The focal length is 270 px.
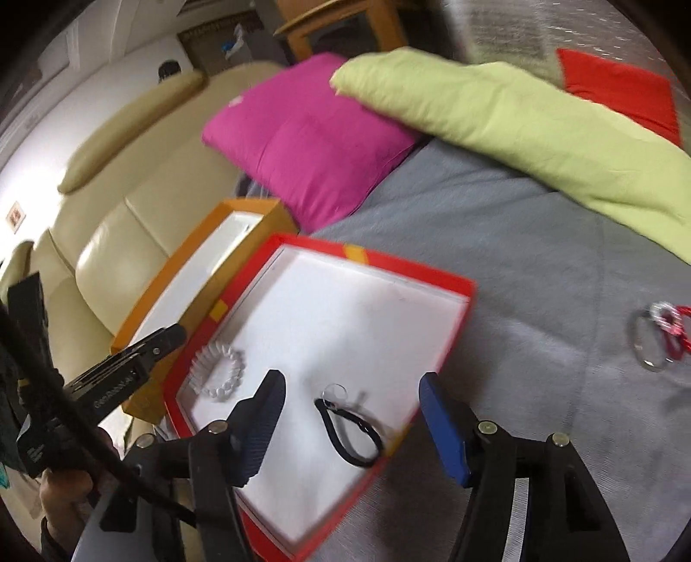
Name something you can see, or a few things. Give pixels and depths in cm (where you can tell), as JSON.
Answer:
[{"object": "grey cover", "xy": [540, 277], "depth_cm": 20.0}, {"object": "silver ring", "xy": [334, 395]}]

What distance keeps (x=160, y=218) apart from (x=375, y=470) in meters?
0.55

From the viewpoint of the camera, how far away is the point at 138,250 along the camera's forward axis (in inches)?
15.47

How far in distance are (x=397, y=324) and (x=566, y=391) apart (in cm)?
15.3

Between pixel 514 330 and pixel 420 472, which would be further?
pixel 514 330

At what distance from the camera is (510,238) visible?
23.6 cm

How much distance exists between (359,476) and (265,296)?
227 millimetres

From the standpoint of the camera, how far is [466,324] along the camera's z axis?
202mm

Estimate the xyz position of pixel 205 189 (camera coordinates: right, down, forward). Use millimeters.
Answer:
(-296, -234, 448)

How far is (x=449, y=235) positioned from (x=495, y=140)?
148 mm

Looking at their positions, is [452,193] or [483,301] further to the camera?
[452,193]

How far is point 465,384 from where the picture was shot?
17.6cm

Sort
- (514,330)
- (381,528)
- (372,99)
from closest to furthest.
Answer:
(381,528)
(514,330)
(372,99)

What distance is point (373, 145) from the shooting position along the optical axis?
0.34m

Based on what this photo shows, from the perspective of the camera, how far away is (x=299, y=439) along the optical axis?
0.628 feet

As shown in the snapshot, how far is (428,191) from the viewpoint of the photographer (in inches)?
12.37

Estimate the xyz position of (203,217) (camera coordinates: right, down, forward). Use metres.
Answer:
(-0.292, -0.172, 0.450)

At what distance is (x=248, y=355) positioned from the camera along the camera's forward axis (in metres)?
0.27
